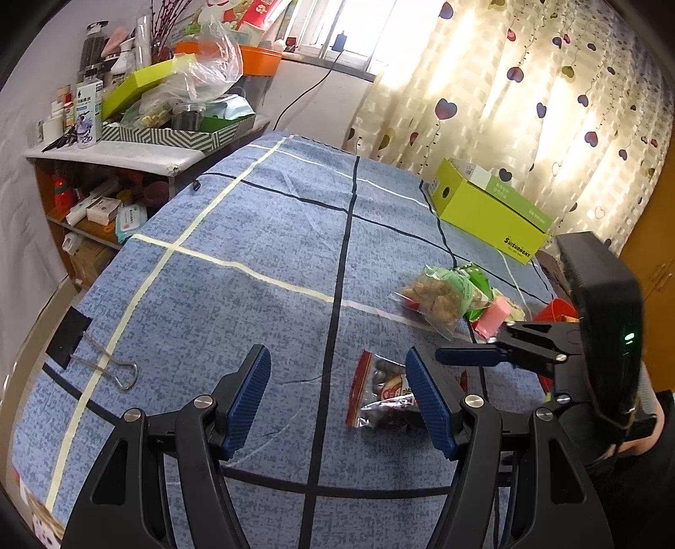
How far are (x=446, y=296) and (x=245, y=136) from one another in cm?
57.1

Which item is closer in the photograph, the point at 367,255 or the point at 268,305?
the point at 268,305

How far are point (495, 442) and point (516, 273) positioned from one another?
504mm

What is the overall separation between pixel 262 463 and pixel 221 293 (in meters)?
0.132

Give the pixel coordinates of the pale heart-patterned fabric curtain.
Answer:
[527, 106]

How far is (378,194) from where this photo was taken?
1.401 ft

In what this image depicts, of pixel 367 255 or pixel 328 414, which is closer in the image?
pixel 328 414

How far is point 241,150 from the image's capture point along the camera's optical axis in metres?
0.404

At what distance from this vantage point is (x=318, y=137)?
0.723 meters

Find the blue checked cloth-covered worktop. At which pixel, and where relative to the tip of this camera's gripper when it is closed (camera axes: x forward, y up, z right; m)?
[262, 254], offset (0.111, 0.063, -0.070)

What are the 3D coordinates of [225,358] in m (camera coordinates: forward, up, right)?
(0.163, -0.052, -0.076)

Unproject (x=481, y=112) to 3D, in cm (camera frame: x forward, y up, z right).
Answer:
(52.4, 48.0, 41.3)

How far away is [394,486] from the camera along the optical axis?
13.4 cm

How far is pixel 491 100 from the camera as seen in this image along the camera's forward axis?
1.804 feet

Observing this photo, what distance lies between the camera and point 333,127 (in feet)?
2.288

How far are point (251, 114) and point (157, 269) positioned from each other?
471 millimetres

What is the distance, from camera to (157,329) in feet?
0.513

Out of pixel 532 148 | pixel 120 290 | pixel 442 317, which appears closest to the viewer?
pixel 120 290

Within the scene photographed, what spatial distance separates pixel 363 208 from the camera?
365 millimetres
